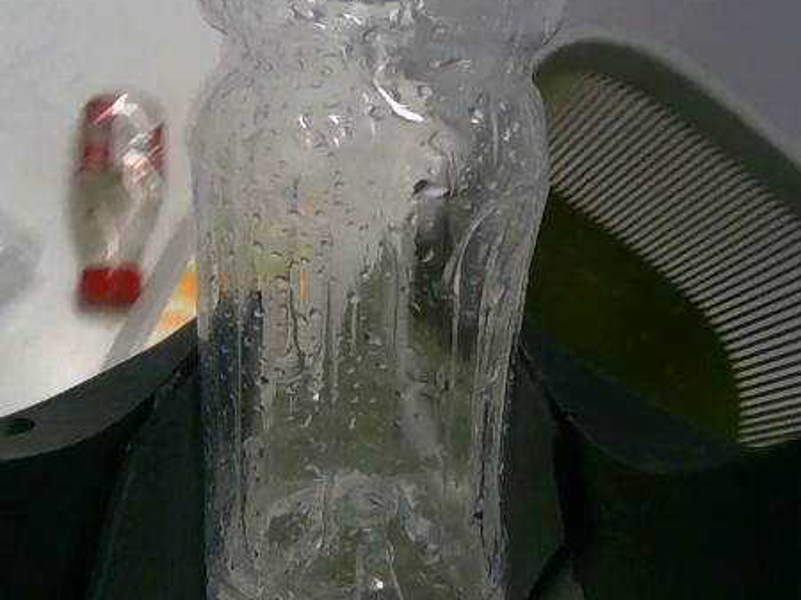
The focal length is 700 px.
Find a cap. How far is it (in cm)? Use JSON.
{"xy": [104, 285], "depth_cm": 45.0}
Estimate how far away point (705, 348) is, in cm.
42.0
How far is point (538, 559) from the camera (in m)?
0.077
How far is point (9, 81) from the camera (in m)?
0.518
